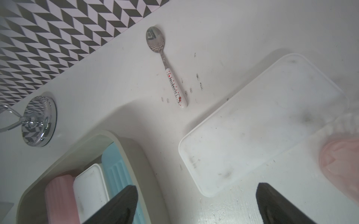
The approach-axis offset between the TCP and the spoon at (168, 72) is 7.4 inches.
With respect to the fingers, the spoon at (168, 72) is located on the left.
